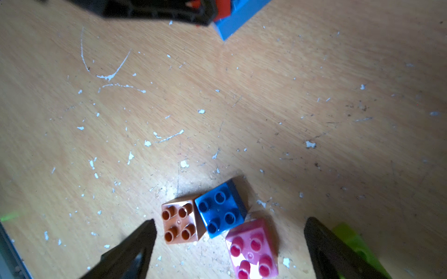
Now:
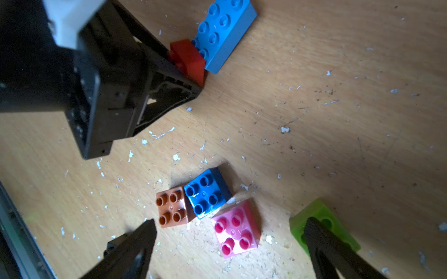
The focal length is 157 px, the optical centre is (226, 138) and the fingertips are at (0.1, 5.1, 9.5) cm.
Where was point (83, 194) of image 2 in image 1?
[72, 196]
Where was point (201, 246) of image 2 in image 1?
[208, 264]
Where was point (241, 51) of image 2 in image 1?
[265, 52]
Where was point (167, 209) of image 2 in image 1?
[174, 223]
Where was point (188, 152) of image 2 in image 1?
[198, 159]
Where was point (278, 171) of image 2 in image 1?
[300, 188]
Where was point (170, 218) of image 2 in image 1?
[177, 234]
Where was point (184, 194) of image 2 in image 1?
[195, 209]
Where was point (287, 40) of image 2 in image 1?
[317, 46]
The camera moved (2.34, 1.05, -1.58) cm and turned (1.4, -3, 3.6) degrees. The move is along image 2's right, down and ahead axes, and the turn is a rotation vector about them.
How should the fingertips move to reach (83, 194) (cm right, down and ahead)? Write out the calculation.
Match in image 1: (72, 196)
Lens distortion: small
Corrected for the turn = (72, 196) rotated by (-1.4, 3, -3.6) degrees = (90, 207)
Disparity in y = 207 - 194 = 13 px
Pixels from centre = 207 - 138 = 69 px
Depth = (focal length * move down - pixels from centre * move ahead) / disparity = (157 * 1.05 - 69 * (-1.58)) / 13 = (164.85 - (-109.02)) / 13 = 273.87 / 13 = 21.1 cm
Right of the camera: about -19.3 cm
Down from the camera: about 7.1 cm
Offset = (right, down, depth) - fingertips = (-19.3, 7.1, 21.1) - (0.1, 5.1, 9.5) = (-19.4, 2.0, 11.6) cm
Between the fingers? no
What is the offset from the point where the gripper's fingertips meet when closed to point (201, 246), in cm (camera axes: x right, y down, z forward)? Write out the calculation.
Match in image 1: (208, 264)
Lens distortion: small
Corrected for the turn = (208, 264) rotated by (-1.4, 3, -3.6) degrees = (224, 271)
Disparity in y = 271 - 246 = 25 px
Pixels from centre = 271 - 138 = 133 px
Depth = (focal length * move down - pixels from centre * move ahead) / disparity = (157 * 1.05 - 133 * (-1.58)) / 25 = (164.85 - (-210.14)) / 25 = 374.99 / 25 = 15.0 cm
Right of the camera: about -2.4 cm
Down from the camera: about 9.7 cm
Offset = (right, down, depth) - fingertips = (-2.4, 9.7, 15.0) - (0.1, 5.1, 9.5) = (-2.5, 4.6, 5.5) cm
Between the fingers? no
